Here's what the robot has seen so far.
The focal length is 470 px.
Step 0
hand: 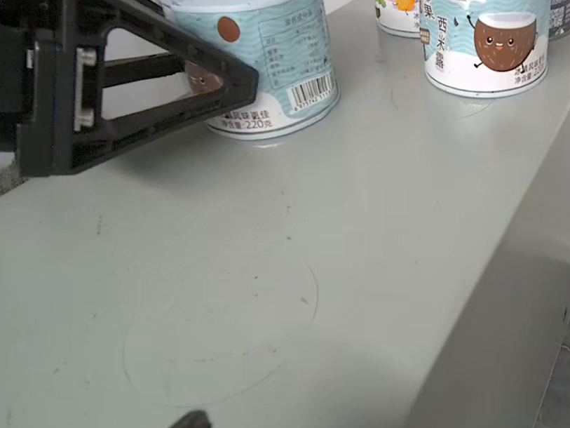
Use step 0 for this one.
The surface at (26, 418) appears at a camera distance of 6.8 in.
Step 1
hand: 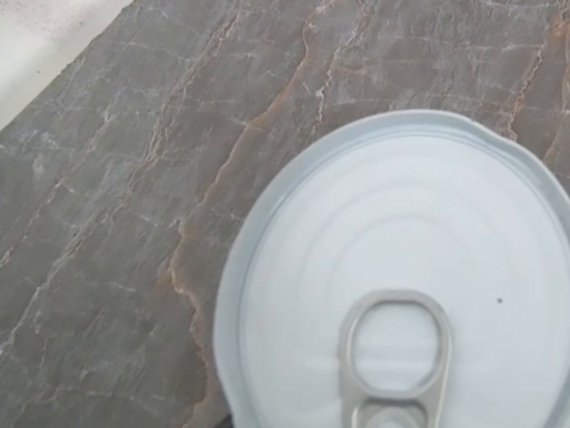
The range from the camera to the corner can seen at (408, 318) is 3.6 in.
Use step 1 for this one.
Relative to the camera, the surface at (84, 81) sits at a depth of 9.8 in.
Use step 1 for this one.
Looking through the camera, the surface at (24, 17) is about 11.1 in away.
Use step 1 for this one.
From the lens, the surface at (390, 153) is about 4.0 in away.
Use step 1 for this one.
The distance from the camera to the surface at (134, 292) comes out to 7.8 in.
